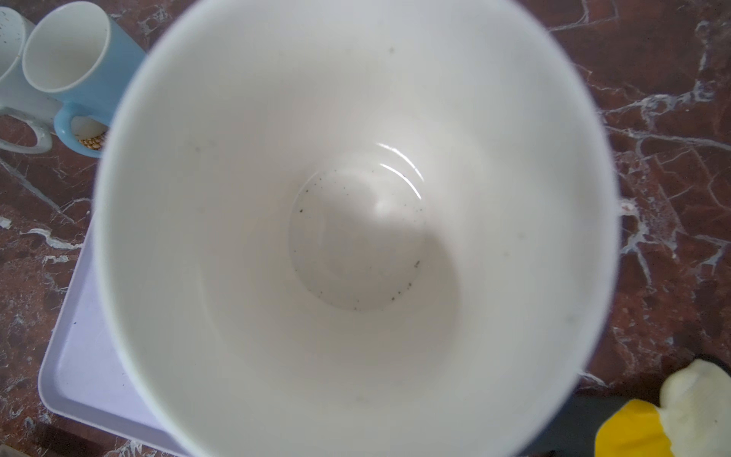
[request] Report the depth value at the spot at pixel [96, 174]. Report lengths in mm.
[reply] Around 330 mm.
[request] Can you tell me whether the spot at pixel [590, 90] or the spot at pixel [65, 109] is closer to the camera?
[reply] The spot at pixel [65, 109], it seems.
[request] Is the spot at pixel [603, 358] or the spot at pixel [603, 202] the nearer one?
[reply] The spot at pixel [603, 202] is nearer.
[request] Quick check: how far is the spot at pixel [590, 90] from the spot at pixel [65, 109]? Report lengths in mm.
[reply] Close to 498 mm.
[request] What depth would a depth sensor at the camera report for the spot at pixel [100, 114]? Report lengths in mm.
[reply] Its depth is about 238 mm.
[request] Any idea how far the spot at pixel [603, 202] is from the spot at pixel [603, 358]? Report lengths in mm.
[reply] Close to 280 mm.
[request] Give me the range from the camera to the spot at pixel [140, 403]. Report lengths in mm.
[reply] It's roughly 267 mm from the lens.
